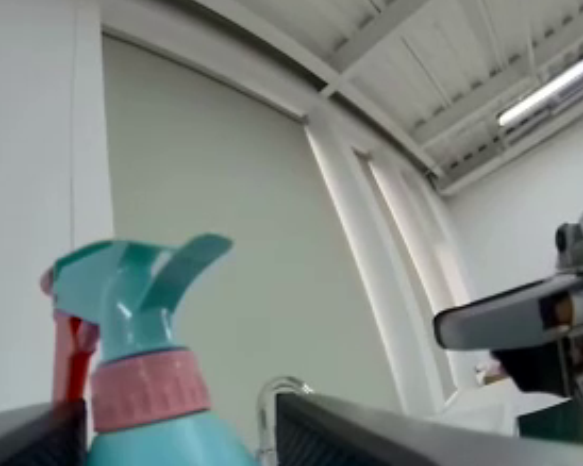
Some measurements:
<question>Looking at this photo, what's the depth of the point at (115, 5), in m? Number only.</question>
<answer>1.07</answer>
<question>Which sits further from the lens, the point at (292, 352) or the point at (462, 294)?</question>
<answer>point at (462, 294)</answer>
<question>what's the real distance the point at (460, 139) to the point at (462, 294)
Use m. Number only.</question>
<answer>1.91</answer>
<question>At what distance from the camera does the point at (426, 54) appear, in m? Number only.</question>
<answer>2.51</answer>
